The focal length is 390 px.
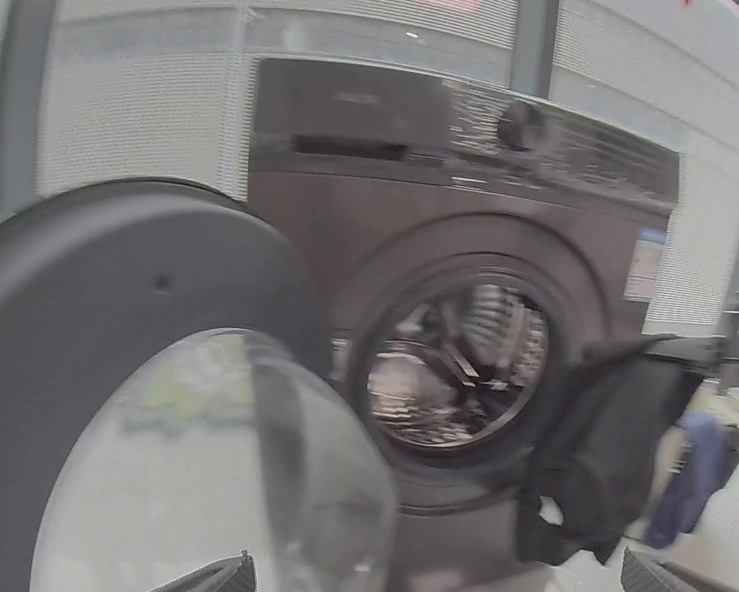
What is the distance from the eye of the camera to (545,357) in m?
0.569

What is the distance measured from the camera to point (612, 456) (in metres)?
0.308

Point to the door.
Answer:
(84, 388)

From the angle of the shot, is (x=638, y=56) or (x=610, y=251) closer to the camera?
(x=610, y=251)

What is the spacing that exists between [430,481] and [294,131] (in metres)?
0.485

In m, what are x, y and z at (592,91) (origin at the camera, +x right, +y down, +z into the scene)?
(0.732, -0.737, 1.162)

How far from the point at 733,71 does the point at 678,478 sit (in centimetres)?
184.6

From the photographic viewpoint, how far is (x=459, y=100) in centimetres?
40.6

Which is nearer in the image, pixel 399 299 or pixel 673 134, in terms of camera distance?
pixel 399 299

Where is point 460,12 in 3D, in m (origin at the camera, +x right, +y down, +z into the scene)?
(0.249, -0.893, 1.085)

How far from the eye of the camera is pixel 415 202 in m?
0.428

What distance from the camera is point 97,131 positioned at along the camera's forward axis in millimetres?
996

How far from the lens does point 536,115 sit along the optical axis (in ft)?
1.342

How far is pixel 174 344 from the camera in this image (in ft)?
0.628

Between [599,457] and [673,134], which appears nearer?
[599,457]

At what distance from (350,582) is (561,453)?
0.240 metres

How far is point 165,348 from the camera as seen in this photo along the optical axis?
0.608 feet

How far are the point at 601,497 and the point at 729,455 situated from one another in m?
0.623
